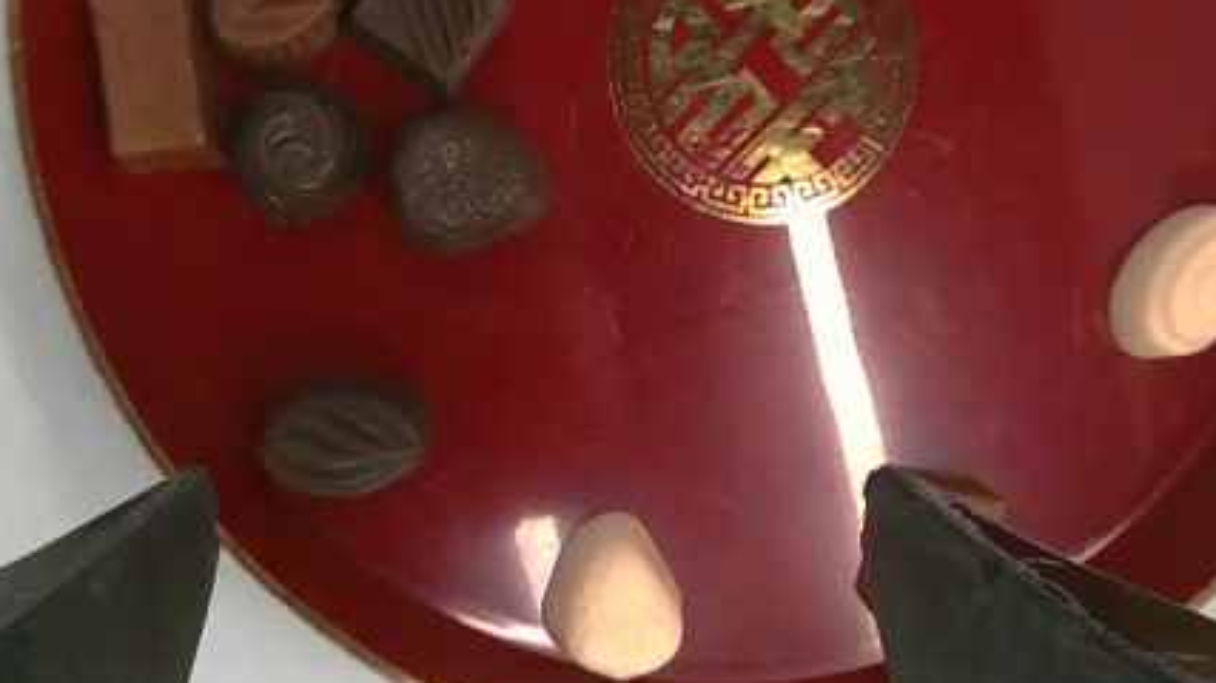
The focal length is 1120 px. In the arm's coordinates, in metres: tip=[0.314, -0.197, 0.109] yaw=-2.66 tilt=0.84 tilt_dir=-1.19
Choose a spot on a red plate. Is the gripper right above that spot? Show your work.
Red plate: at (1129, 15)
Where the gripper would land: (490, 424)
Offset right in the picture ~ 0.146 m
Offset up in the picture ~ 0.092 m
Picture right, in the arm's axes = (cos(yaw), sin(yaw)) = (cos(-2.66), sin(-2.66)) = (-0.886, -0.463)
Picture up, in the arm's axes = (-sin(yaw), cos(yaw)) = (0.463, -0.886)
Move = offset right * picture right + offset up * picture up = 0.146 * (-0.886, -0.463) + 0.092 * (0.463, -0.886) = (-0.087, -0.149) m
Goal = tip + move = (0.314, -0.197) + (-0.087, -0.149) = (0.227, -0.346) m
Length of the move = sqrt((-0.087)**2 + (-0.149)**2) = 0.173 m
Lined up (within 0.02 m)? 0.173 >= 0.02, so no
